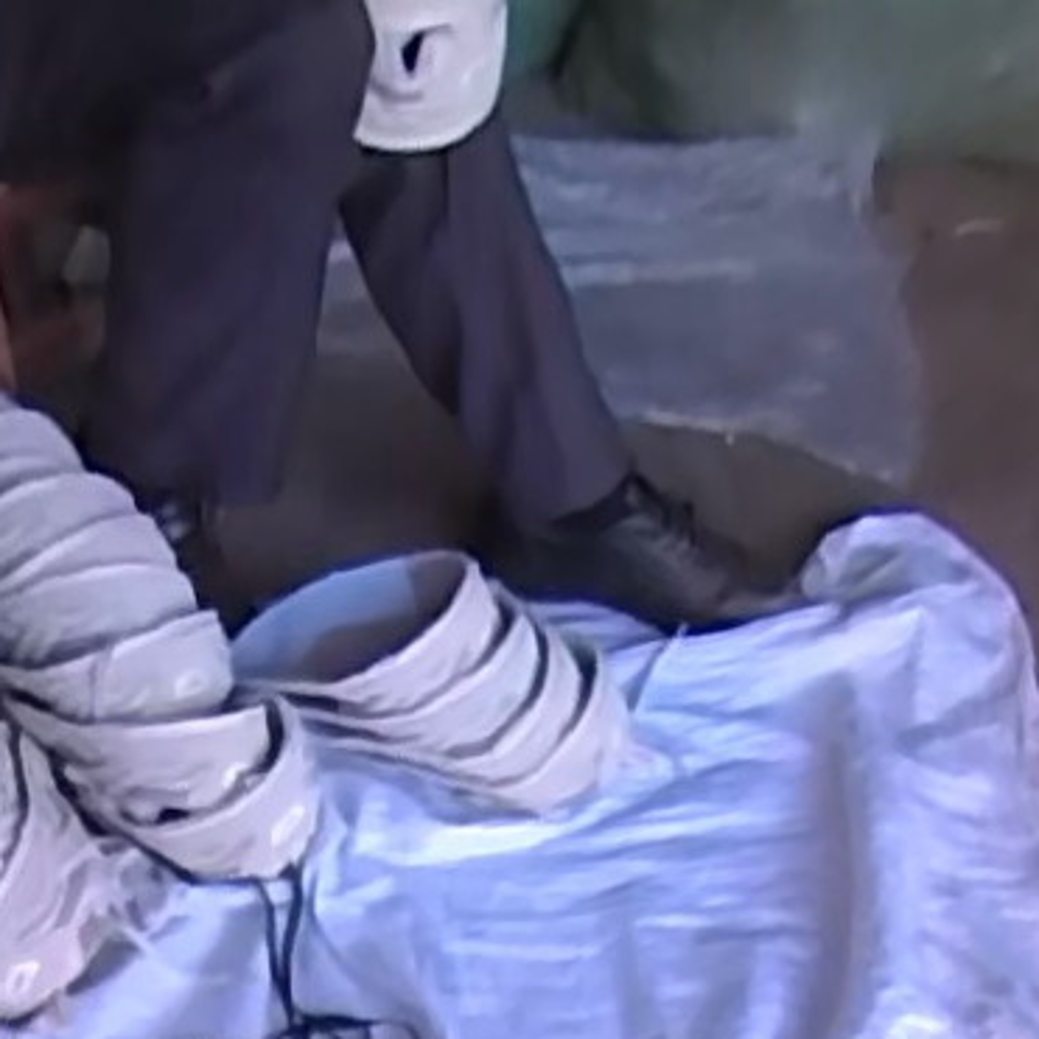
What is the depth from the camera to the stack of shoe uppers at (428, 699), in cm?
108.6
